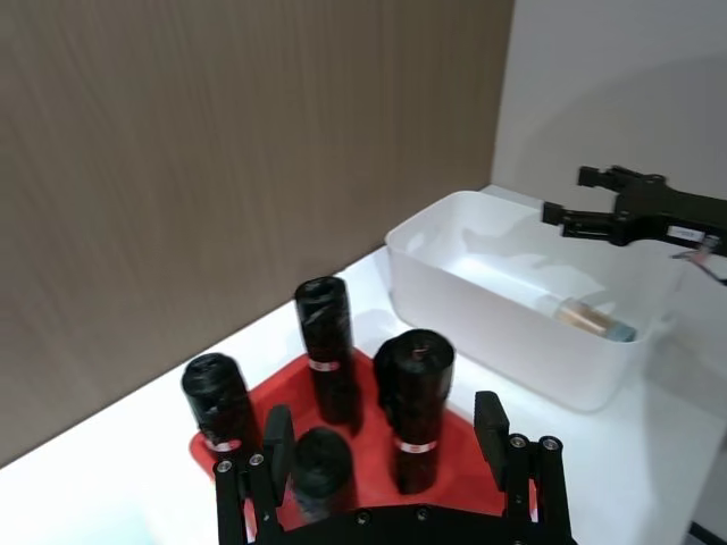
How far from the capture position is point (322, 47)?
0.52m

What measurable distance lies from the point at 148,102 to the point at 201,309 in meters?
0.24

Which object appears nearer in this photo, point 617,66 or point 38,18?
point 38,18

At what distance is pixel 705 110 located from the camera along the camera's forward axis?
620mm

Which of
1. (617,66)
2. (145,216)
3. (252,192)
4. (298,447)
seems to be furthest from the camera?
(617,66)

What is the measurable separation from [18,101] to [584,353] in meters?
0.52

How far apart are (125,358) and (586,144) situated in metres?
0.76

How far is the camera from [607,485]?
402mm

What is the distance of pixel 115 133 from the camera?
0.40 metres

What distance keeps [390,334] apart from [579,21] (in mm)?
569

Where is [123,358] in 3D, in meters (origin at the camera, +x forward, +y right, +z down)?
(0.489, -0.267, 0.101)

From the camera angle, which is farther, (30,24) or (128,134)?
(128,134)

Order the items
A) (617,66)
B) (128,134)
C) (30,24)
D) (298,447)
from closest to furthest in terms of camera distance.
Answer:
1. (298,447)
2. (30,24)
3. (128,134)
4. (617,66)

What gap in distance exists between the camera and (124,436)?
46.9cm

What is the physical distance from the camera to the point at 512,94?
0.81m

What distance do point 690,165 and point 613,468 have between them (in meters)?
0.49

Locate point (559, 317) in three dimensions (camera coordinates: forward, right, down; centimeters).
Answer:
(58.6, 25.5, 6.7)

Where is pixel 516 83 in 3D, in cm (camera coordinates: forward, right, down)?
(80.1, 27.1, -32.9)

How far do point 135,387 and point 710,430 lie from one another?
61.5 centimetres

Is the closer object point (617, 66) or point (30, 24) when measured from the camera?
point (30, 24)

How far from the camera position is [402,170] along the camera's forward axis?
710mm

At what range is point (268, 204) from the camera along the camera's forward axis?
0.55m

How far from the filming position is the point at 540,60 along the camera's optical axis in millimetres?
757
